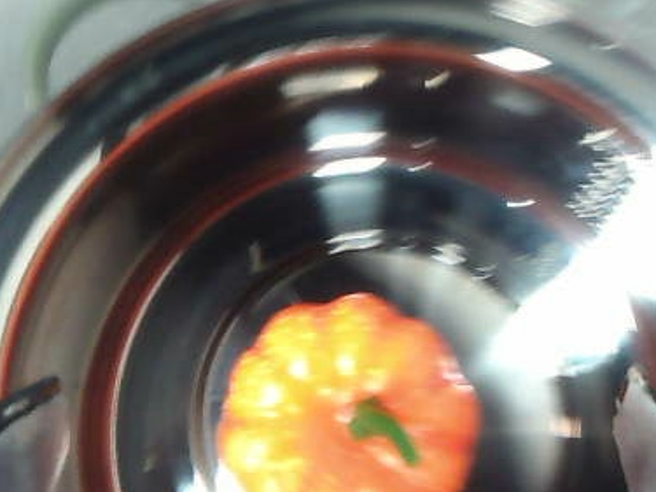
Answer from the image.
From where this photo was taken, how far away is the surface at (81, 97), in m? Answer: 0.216 metres
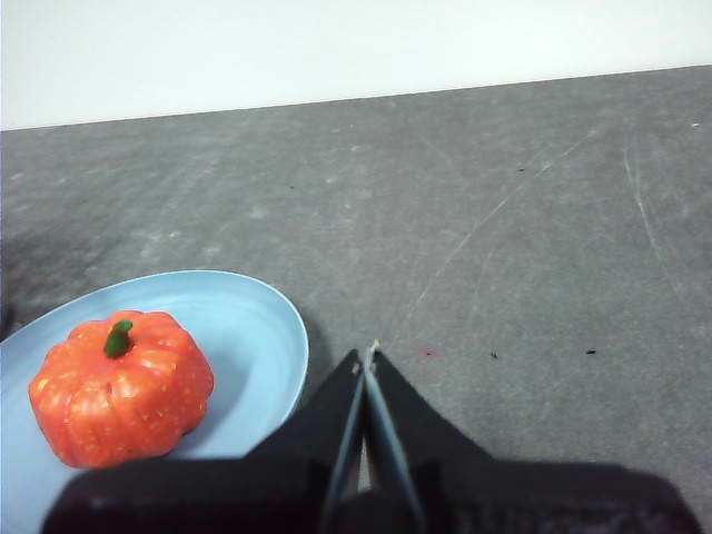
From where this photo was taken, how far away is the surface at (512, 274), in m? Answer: 0.345 metres
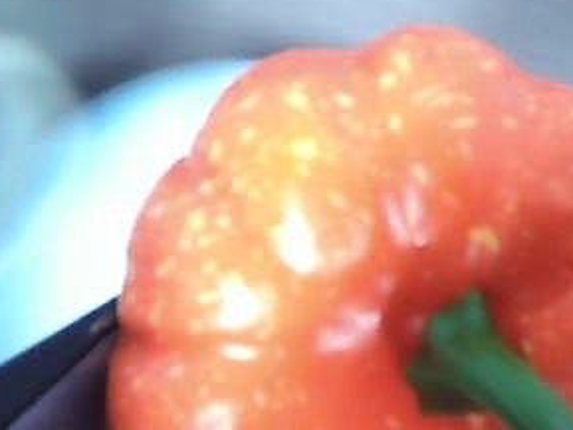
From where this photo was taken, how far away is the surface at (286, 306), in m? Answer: 0.097 metres
